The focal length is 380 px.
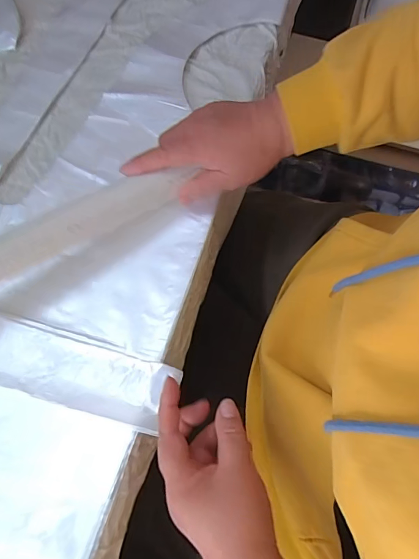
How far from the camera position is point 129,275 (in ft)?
1.289

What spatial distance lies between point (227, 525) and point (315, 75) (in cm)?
36.4

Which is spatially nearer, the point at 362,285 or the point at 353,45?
the point at 362,285

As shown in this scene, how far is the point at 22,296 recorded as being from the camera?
397mm

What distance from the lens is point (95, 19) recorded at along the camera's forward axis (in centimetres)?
51.0

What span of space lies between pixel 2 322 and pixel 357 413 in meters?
0.331

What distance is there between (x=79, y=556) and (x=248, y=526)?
14.2cm

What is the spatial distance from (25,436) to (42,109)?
1.197 feet

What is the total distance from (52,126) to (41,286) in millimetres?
206

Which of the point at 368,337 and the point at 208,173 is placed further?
the point at 208,173

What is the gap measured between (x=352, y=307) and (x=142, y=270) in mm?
213

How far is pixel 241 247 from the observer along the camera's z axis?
52.3 centimetres

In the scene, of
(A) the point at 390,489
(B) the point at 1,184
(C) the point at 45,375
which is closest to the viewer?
(A) the point at 390,489

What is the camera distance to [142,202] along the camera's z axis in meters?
0.380

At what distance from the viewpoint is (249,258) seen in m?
0.525

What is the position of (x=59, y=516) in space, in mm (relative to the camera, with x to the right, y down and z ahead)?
(-121, 192, 334)

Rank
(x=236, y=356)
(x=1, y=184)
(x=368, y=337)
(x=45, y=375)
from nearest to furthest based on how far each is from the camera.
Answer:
(x=368, y=337) < (x=45, y=375) < (x=1, y=184) < (x=236, y=356)

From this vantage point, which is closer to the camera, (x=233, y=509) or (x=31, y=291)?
(x=233, y=509)

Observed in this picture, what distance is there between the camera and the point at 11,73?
495mm

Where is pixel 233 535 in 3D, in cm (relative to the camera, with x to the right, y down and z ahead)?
(1.8, 17.8, 27.7)

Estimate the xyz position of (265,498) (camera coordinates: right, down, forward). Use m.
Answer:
(0.042, 0.162, 0.292)

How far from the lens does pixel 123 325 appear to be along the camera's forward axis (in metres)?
0.379

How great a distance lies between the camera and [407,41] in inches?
11.02
